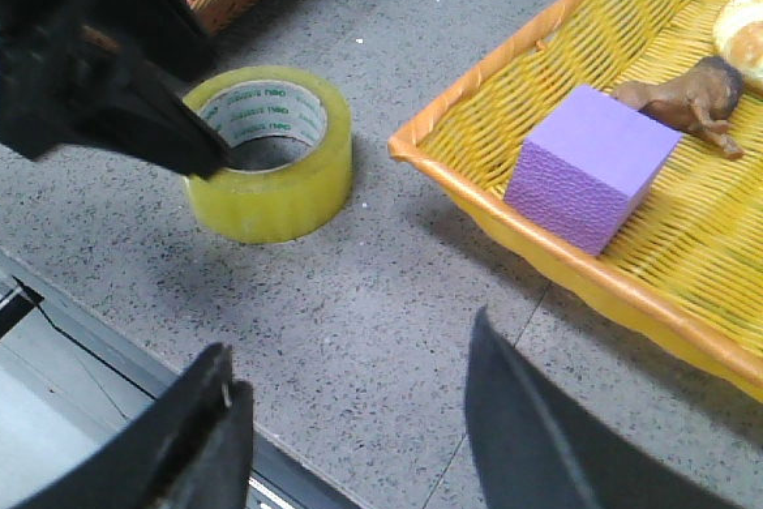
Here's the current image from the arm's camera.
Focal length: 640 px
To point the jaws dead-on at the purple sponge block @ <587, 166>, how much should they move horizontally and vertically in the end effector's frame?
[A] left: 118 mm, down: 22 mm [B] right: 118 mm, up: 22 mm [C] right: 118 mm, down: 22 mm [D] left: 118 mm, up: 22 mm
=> C
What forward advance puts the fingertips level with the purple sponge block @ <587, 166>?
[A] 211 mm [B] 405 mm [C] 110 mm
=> A
